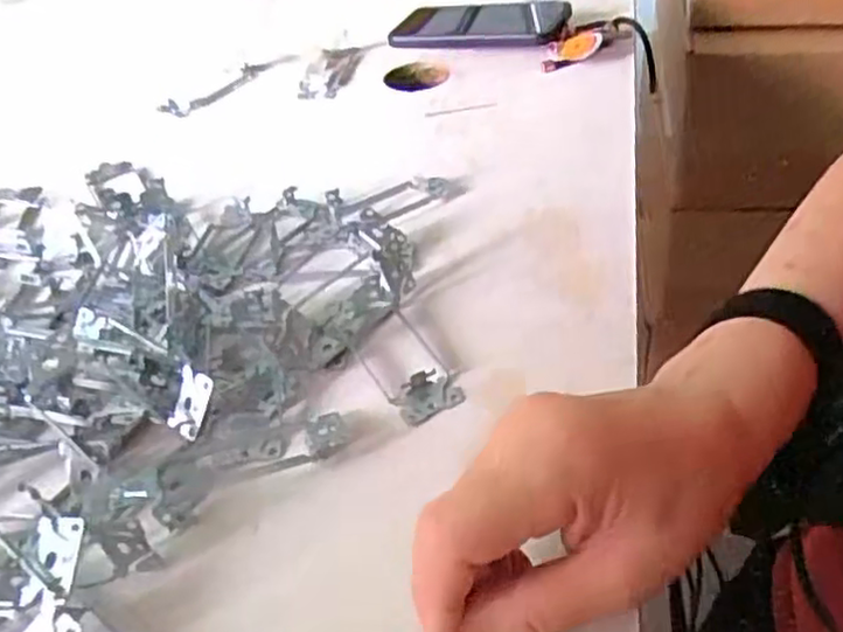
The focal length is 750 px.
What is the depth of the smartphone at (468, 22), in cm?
71.0
